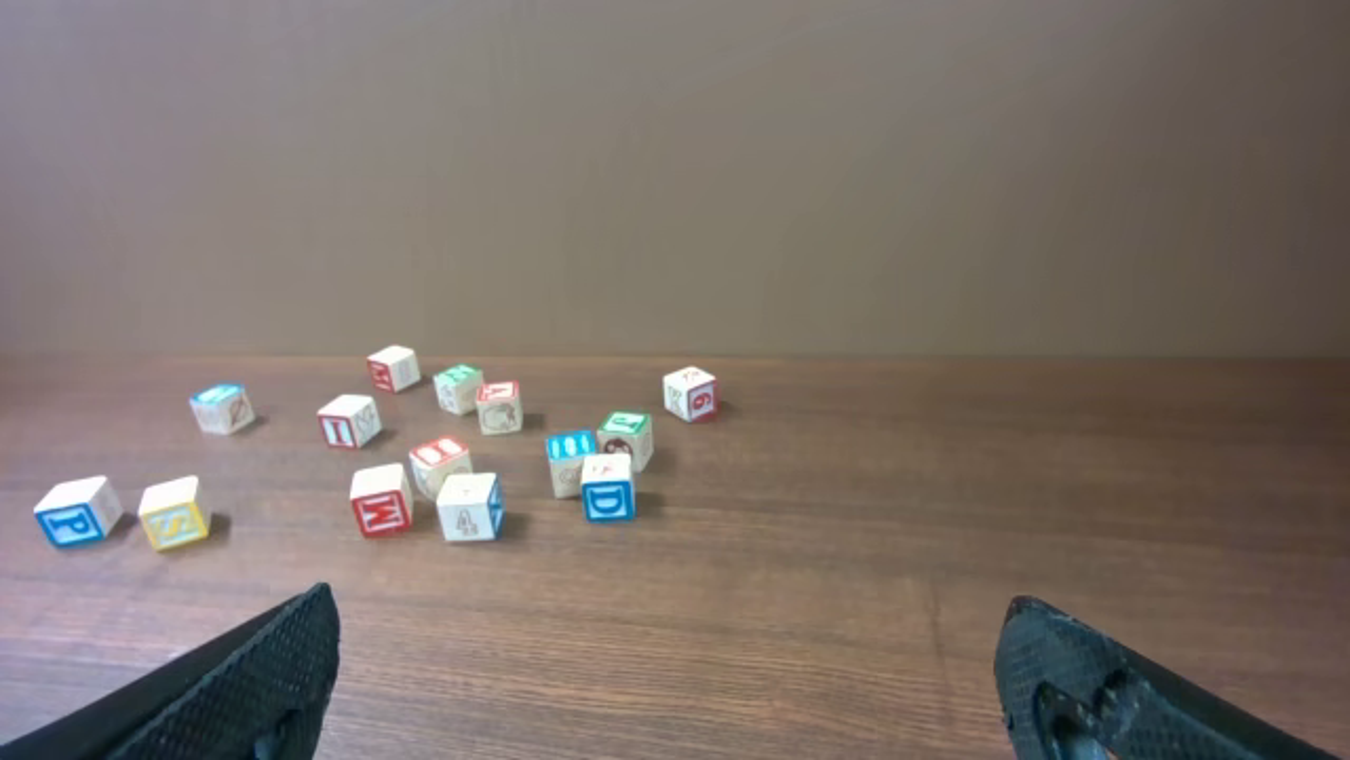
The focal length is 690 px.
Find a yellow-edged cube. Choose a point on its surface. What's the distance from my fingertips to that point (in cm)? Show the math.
Where the fingertips would meet: pixel (667, 629), depth ~ 9.5 cm
Yellow-edged cube: pixel (176, 524), depth ~ 42.1 cm
Ahead = object depth - fingertip depth = 42.1 - 9.5 = 32.6 cm
Right of the fingertips ~ -30.6 cm
Down from the fingertips ~ 5.7 cm
Distance = sqrt(ahead**2 + right**2 + down**2) = sqrt(32.6**2 + (-30.6)**2 + 5.7**2) = 45.1 cm
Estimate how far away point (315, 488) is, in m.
0.477
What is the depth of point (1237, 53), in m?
0.477
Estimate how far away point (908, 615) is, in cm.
34.0
